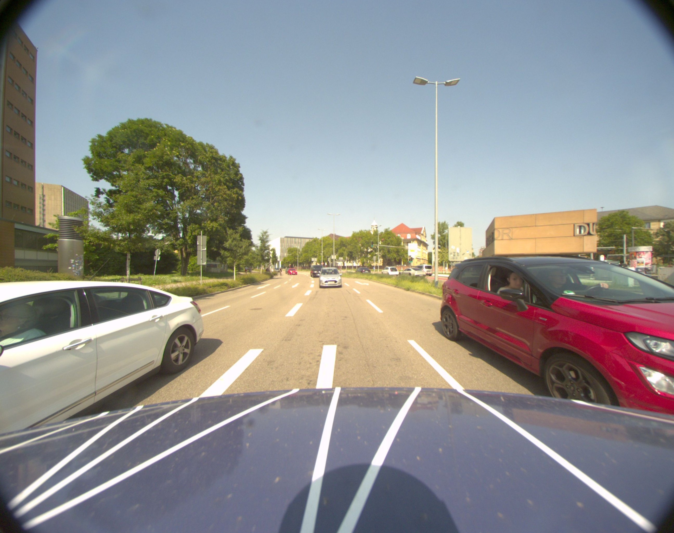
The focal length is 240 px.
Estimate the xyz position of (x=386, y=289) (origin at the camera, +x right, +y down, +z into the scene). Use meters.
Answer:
(3.32, 1.42, 16.28)

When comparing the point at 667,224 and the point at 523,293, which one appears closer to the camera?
the point at 523,293

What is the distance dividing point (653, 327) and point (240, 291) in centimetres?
1937

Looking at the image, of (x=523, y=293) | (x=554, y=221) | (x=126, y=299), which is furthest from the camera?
(x=554, y=221)

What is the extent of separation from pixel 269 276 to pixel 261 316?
26100mm

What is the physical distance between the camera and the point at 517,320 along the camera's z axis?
9.36ft

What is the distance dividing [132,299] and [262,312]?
6030 millimetres

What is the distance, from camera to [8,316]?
6.54 ft

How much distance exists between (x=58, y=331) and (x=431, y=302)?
413 inches

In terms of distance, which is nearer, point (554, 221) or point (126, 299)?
point (126, 299)

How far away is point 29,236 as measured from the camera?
19.5 metres

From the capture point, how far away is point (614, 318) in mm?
2263

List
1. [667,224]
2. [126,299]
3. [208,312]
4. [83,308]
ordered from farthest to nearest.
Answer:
[667,224] > [208,312] > [126,299] > [83,308]

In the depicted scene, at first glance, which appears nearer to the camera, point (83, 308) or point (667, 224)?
point (83, 308)

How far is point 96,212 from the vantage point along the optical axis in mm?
8923

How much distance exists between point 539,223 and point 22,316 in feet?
122

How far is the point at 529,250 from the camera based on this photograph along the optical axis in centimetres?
2810

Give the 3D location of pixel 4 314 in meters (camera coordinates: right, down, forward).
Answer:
(-2.80, 0.38, 1.99)

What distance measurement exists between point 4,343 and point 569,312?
17.2 ft

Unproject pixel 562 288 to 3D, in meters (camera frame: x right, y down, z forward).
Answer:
(3.19, 0.27, 3.36)

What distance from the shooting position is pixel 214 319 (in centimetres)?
809

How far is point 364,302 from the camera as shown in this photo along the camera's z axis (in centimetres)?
1076

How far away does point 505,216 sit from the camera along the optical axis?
2911 cm
